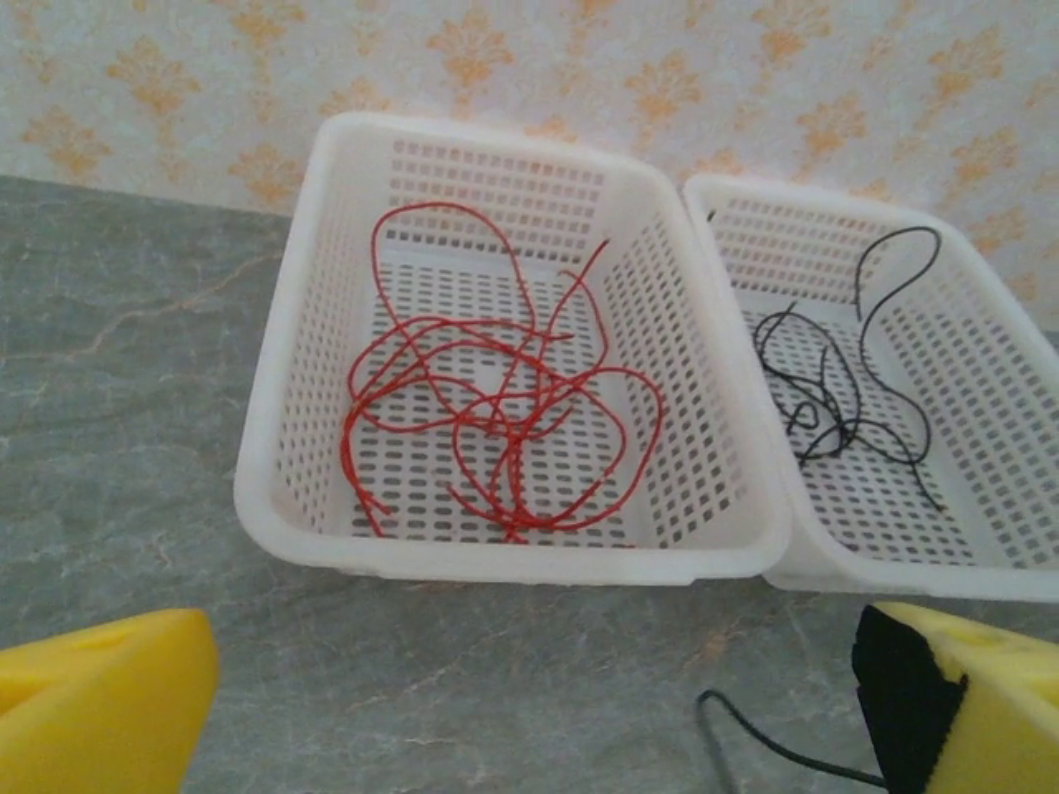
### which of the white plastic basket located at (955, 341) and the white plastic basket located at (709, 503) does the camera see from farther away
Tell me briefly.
The white plastic basket located at (955, 341).

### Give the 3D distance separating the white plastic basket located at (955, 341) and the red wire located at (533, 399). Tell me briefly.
Around 35.5 centimeters, point to point.

